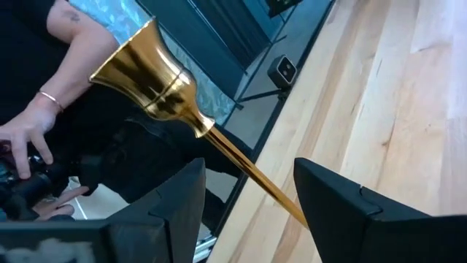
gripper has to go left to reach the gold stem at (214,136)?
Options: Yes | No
Yes

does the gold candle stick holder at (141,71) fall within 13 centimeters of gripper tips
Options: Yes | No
Yes

